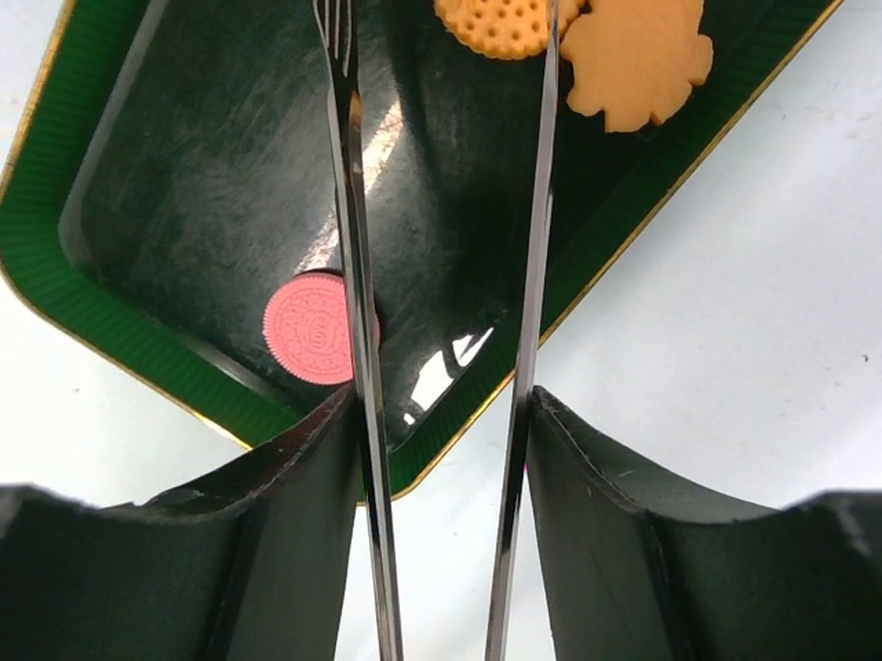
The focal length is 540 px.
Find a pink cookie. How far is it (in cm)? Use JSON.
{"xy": [310, 329], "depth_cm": 20.5}
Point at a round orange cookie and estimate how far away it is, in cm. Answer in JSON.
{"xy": [499, 21], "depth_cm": 15.9}
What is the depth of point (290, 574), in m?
0.080
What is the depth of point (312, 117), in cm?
18.5
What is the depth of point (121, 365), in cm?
20.3
